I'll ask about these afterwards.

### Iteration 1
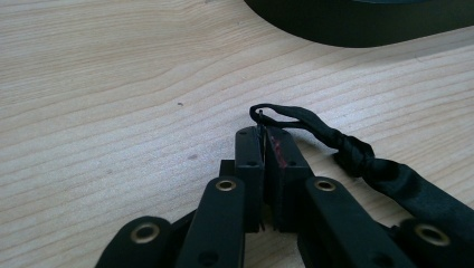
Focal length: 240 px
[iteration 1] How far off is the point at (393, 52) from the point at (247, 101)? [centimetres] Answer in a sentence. distance from the point at (247, 101) to the point at (393, 52) is roughly 9.9 cm
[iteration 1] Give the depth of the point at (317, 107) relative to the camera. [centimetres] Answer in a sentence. In camera coordinates, the point at (317, 107) has a depth of 12.9 cm.

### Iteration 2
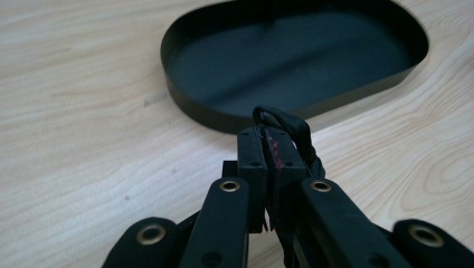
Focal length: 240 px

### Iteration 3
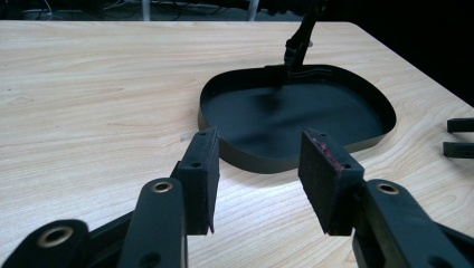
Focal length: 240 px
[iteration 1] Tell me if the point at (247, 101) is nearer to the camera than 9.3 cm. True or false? False
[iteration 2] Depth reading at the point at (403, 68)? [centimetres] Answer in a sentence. From where the picture was taken, the point at (403, 68) is about 27.8 cm away.
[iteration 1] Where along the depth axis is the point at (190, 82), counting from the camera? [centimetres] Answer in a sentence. From the lens, the point at (190, 82) is about 13.4 cm away.
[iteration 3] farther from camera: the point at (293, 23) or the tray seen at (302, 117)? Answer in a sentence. Out of the point at (293, 23) and the tray seen at (302, 117), the one further from the camera is the point at (293, 23).
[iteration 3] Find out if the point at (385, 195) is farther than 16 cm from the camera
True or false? False
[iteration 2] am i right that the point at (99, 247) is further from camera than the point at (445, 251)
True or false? True
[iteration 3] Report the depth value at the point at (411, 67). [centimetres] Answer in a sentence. The camera is separated from the point at (411, 67) by 55.7 cm.
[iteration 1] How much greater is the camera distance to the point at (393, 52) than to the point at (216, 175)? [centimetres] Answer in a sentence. The depth of the point at (393, 52) exceeds that of the point at (216, 175) by 3.9 cm.
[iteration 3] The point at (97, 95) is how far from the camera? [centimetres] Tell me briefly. The point at (97, 95) is at a depth of 29.3 cm.
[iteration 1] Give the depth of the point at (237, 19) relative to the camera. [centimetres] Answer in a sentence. Seen from the camera, the point at (237, 19) lies at a depth of 15.9 cm.
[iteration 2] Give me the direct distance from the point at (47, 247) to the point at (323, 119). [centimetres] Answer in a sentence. The segment joining the point at (47, 247) and the point at (323, 119) has a length of 23.6 cm.
